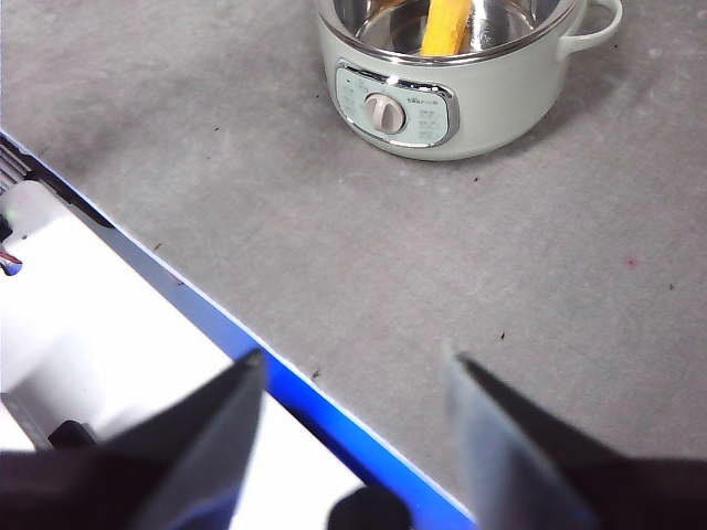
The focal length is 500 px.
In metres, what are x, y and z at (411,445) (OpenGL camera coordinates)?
(0.038, -0.142, -0.388)

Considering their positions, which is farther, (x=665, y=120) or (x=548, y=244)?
(x=665, y=120)

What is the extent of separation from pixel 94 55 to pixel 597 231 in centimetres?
64.1

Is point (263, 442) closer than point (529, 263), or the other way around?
point (263, 442)

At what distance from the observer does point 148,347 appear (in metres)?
0.450

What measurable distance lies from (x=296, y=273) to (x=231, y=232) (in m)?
0.085

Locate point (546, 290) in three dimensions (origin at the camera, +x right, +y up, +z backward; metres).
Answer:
(0.160, -0.024, -0.433)

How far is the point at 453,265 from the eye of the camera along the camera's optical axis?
1.496ft

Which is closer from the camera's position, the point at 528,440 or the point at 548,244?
the point at 528,440

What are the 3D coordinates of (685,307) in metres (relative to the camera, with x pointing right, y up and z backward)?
(0.266, -0.036, -0.412)

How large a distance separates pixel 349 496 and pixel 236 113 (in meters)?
0.424

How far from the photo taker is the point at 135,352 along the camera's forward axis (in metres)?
0.449

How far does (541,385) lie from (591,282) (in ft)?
0.342

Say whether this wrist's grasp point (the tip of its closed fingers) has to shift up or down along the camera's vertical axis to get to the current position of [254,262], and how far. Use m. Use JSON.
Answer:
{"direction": "up", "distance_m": 0.027}

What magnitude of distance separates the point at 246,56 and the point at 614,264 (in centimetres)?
47.9

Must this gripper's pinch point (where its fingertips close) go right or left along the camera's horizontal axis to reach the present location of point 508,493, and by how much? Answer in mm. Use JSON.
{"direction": "right", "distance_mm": 27}

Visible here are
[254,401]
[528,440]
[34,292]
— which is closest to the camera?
[528,440]

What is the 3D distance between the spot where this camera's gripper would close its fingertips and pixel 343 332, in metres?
0.307

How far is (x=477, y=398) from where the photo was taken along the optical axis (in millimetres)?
105

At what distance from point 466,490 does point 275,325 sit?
0.207 meters

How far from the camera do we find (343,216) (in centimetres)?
49.5

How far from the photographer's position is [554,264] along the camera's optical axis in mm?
444

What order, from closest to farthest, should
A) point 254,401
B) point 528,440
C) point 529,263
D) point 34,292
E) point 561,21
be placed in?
point 528,440
point 254,401
point 561,21
point 529,263
point 34,292

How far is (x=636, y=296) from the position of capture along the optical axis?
422mm

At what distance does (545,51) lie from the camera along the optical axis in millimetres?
407

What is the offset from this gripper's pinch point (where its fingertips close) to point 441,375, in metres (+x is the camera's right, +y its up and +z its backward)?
(0.065, -0.067, -0.277)

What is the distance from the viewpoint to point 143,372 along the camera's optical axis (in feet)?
1.442
